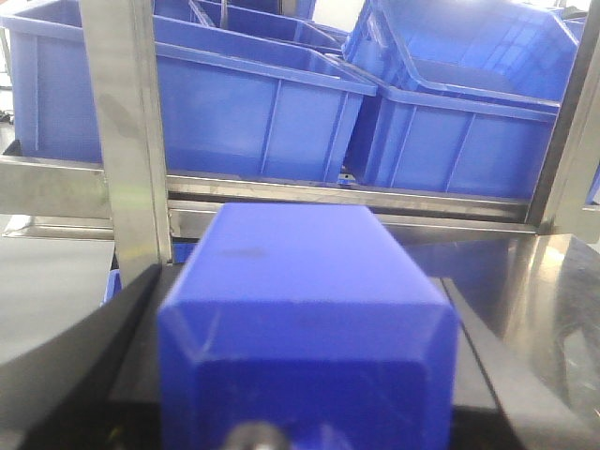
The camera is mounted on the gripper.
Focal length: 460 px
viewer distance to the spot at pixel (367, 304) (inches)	2.7
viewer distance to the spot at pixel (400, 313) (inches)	2.7
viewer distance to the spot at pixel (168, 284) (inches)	4.3
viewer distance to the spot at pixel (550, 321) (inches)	20.3
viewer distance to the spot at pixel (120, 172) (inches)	19.9
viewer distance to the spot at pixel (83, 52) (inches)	20.8
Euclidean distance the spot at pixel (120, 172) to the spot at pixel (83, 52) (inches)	5.8
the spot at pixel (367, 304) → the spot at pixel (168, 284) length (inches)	2.2
